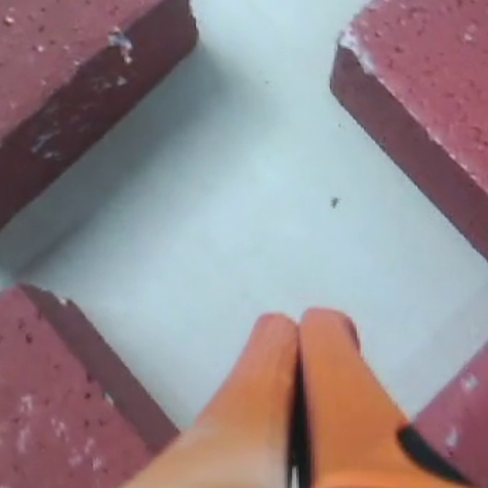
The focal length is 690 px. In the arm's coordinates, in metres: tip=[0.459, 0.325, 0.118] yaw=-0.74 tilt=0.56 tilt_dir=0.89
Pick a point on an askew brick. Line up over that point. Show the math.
Askew brick: pixel (20, 17)
Where the gripper would land: (307, 345)
Offset right in the image: about -0.090 m
Offset up in the image: about 0.097 m
Image right, in the arm's axes = (cos(yaw), sin(yaw)) = (cos(-0.74), sin(-0.74)) = (0.738, -0.674)
Image up, in the arm's axes = (-sin(yaw), cos(yaw)) = (0.674, 0.738)
Move = offset right * image right + offset up * image up = -0.090 * (0.738, -0.674) + 0.097 * (0.674, 0.738) = (-0.001, 0.132) m
Goal = tip + move = (0.459, 0.325) + (-0.001, 0.132) = (0.458, 0.457) m
Length of the move = sqrt((-0.001)^2 + 0.132^2) = 0.132 m
Already lined up (within 0.02 m)? 0.132 >= 0.02, so no
